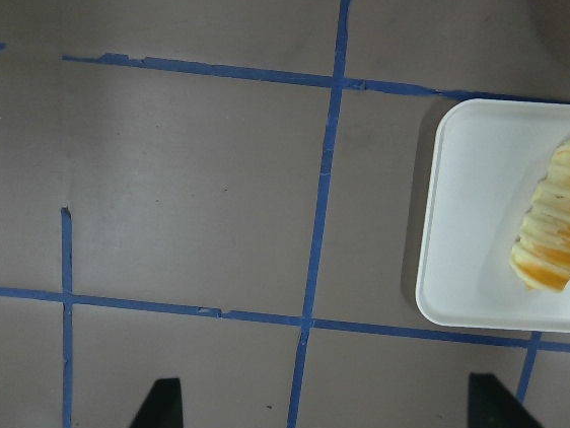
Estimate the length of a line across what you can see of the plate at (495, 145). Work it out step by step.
True size ≈ 22.4 cm
Opposite edges: (511, 329), (523, 103)
Size in the image = √((523 − 511)² + (329 − 103)²) = 226 px
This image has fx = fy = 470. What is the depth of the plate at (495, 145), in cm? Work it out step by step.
Depth = focal length × true size / size in the image = 470 × 22.4 / 226 = 46.6 cm
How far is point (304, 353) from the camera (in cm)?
49.0
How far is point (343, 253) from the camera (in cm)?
46.4
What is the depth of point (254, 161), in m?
0.44
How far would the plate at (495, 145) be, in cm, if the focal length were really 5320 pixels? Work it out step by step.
Depth = focal length × true size / size in the image = 5320 × 22.4 / 226 = 527.3 cm
